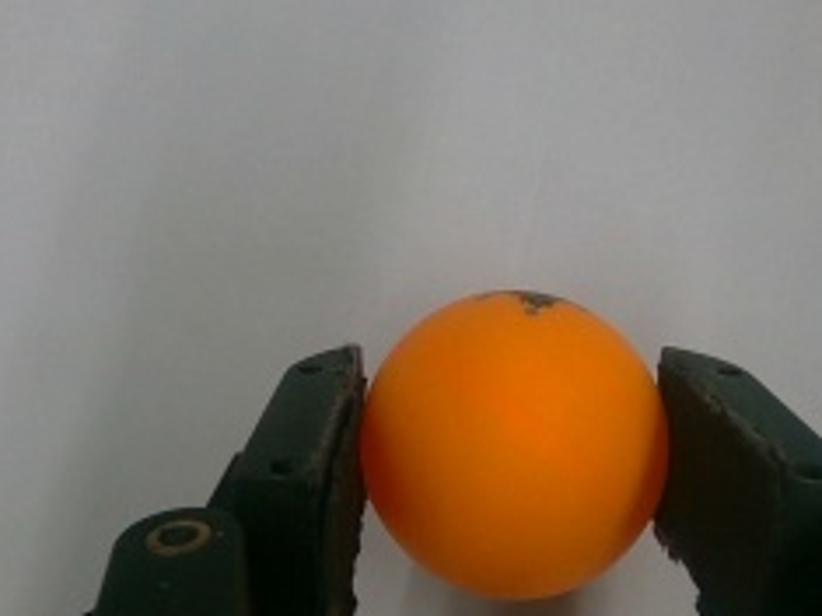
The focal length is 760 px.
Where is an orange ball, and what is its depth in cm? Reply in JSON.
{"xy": [512, 446], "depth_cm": 7.7}
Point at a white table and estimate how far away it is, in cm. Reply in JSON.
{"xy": [54, 152], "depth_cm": 16.6}
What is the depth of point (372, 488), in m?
0.09
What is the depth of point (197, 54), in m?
0.17
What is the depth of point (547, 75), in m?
0.16
